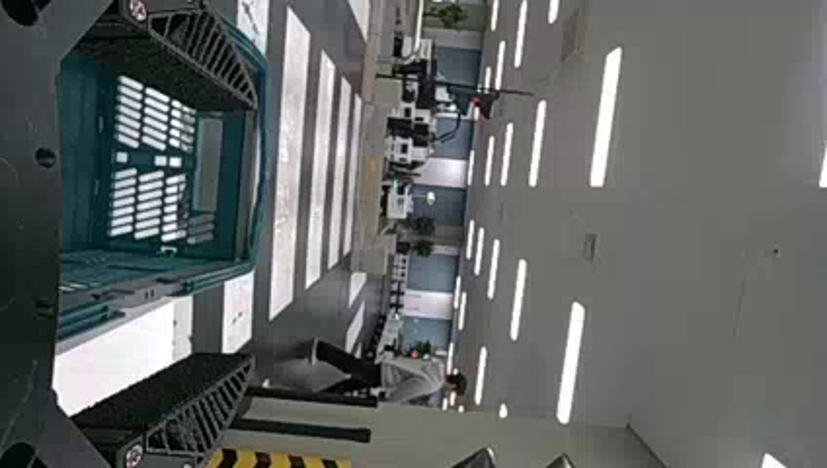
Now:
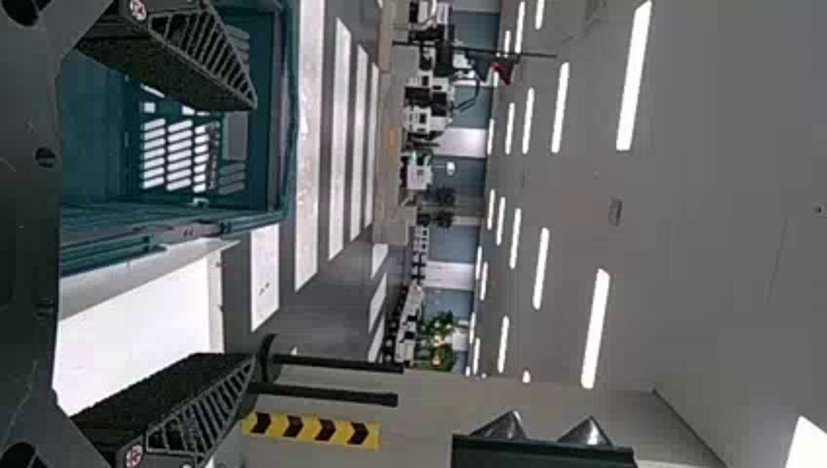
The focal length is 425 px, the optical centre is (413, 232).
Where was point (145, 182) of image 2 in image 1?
[112, 230]
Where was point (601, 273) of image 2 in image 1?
[576, 307]
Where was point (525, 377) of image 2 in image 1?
[502, 410]
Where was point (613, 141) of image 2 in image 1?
[587, 178]
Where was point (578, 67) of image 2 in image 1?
[554, 105]
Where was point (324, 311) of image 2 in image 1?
[299, 340]
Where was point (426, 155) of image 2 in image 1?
[406, 184]
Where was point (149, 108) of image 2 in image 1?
[121, 158]
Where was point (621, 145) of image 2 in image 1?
[595, 182]
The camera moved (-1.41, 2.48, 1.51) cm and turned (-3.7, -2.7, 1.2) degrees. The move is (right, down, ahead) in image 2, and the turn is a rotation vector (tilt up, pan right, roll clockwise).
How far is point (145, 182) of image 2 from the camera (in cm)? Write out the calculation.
Same point in image 1: (112, 230)
Lens distortion: small
With the camera's turn undone = (112, 230) rotated by (3.7, 2.7, -1.2) degrees = (140, 209)
Disparity in y = 209 - 182 = 27 px
Pixels from centre = 209 - 232 = -23 px
Depth = (focal length * move down - pixels from centre * move ahead) / disparity = (425 * 2.48 - (-23) * 1.51) / 27 = (1054 - (-34.73)) / 27 = 1088.73 / 27 = 40.3 cm
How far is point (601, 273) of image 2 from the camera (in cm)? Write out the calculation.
Same point in image 1: (576, 307)
Lens distortion: small
With the camera's turn undone = (576, 307) rotated by (3.7, 2.7, -1.2) degrees = (599, 276)
Disparity in y = 276 - 273 = 3 px, too small to triangulate
Depth ~ 414.4 cm
